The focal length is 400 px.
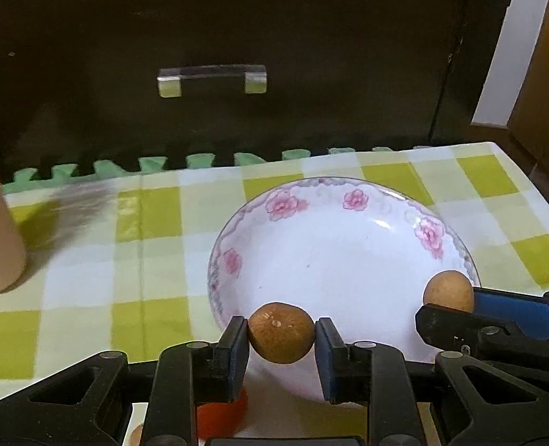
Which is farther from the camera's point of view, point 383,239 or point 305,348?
point 383,239

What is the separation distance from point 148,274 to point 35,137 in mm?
193

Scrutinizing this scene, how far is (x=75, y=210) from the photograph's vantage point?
318mm

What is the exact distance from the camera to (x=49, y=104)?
1.025 feet

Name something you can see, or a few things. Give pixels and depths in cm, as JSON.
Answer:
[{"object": "white flowered plate", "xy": [340, 244], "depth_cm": 30.0}, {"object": "metal handle", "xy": [212, 71], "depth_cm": 31.3}, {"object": "round brown fruit", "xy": [280, 338], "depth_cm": 14.2}, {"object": "red tomato", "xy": [223, 415], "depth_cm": 18.7}, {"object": "yellow-checked tablecloth", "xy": [85, 281], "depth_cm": 27.0}]

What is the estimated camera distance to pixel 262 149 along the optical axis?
0.386 metres

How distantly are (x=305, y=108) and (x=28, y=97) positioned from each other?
0.261 metres

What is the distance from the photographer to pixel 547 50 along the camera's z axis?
69.1 centimetres

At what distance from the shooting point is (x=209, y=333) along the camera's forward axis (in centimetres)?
25.1

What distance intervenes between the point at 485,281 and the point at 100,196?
336 millimetres

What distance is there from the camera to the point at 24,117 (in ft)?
1.028

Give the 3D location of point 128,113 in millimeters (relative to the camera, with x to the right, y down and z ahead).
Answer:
(-133, -100, 336)

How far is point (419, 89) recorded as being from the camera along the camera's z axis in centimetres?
36.1

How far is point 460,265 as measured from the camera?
0.867 feet

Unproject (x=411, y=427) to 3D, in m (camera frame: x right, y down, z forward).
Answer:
(0.025, 0.038, 0.064)

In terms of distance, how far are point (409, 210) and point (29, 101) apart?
1.139 ft

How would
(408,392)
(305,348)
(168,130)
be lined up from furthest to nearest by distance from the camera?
(168,130) > (305,348) > (408,392)

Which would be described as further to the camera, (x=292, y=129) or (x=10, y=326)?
(x=292, y=129)
